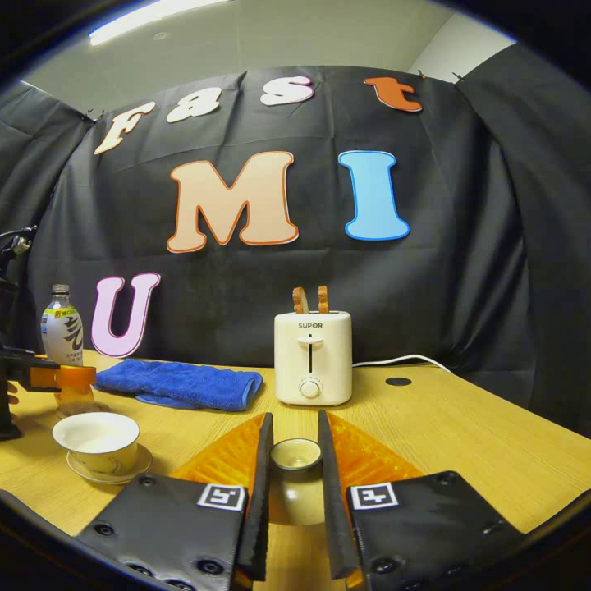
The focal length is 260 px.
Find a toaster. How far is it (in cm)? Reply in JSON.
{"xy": [310, 335], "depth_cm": 40.2}
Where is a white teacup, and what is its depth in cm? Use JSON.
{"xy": [110, 452], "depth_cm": 13.7}
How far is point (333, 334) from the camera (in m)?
0.40
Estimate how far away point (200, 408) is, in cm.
38.9
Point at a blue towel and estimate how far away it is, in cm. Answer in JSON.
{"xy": [171, 384], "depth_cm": 41.6}
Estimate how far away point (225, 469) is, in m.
0.08
